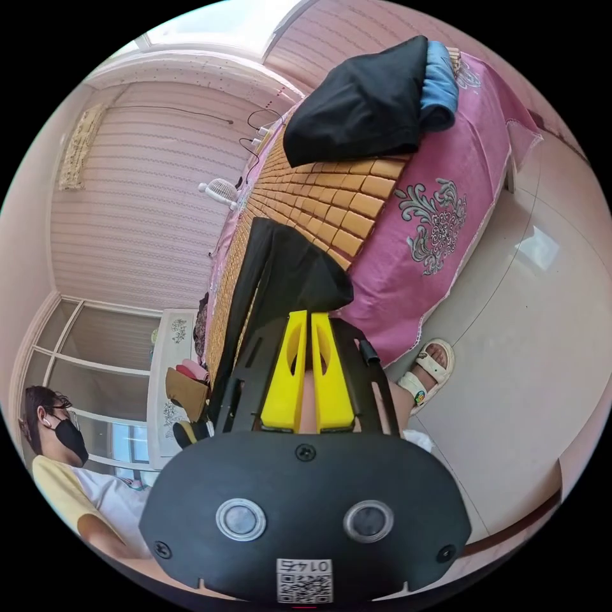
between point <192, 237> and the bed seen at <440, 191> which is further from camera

Point <192, 237>.

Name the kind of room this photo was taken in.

It was taken in a bedroom.

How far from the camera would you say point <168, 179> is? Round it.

~119 centimetres.

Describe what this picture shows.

A fisheye view shows a black gripper with yellow fingers in front of a bed with a pink cover, a tan mat and dark and blue fabric items on it, with a person in a black face mask at the lower left.

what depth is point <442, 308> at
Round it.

~62 centimetres.

